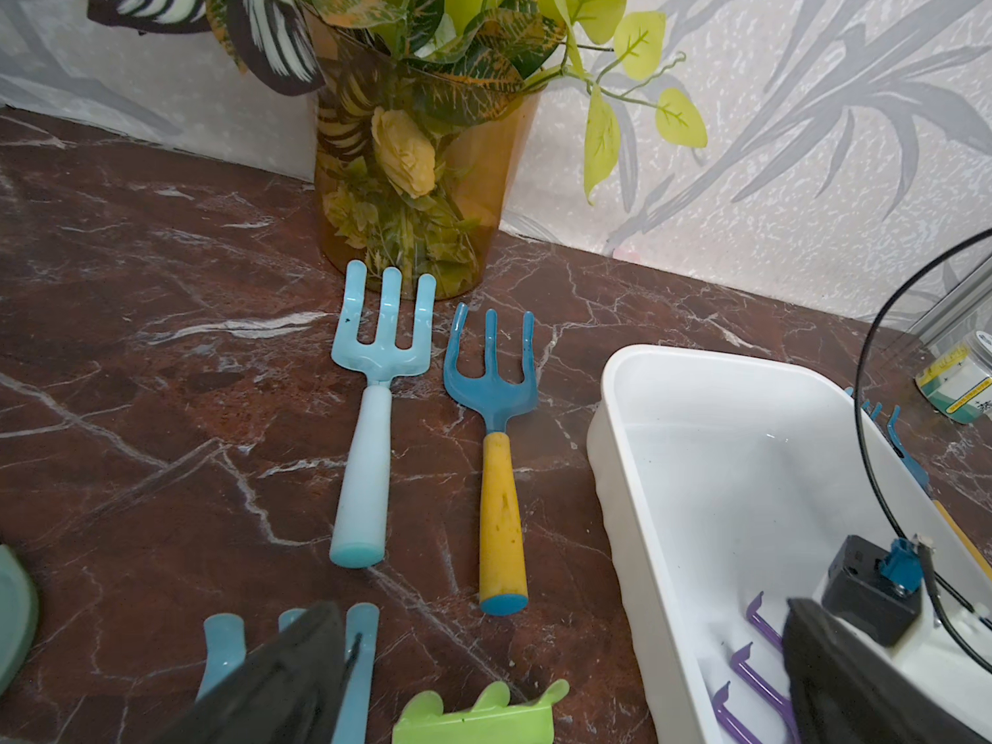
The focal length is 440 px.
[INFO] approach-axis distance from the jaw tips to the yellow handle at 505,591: 0.093 m
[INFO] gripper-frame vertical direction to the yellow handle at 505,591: Down
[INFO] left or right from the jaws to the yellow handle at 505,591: Left
